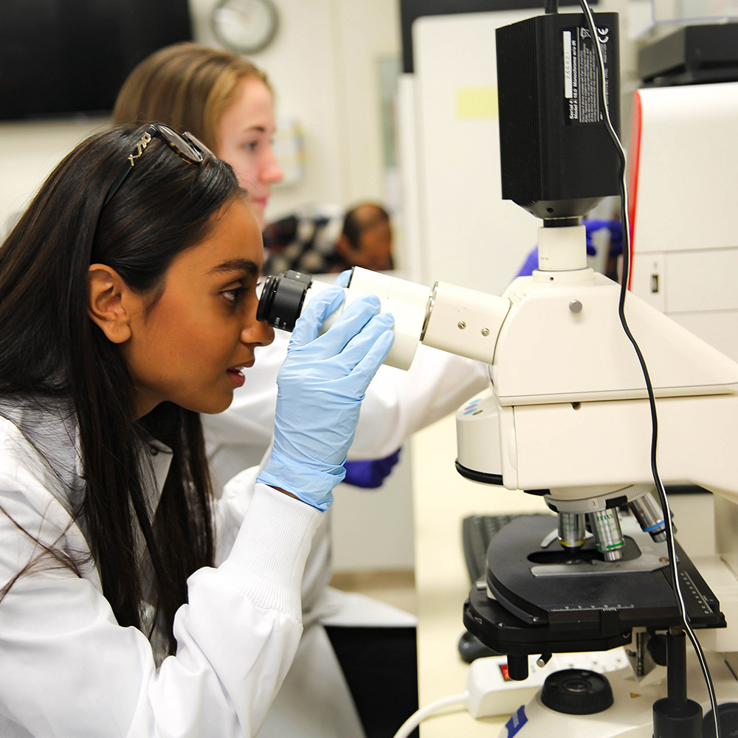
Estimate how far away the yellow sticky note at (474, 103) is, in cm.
192.3
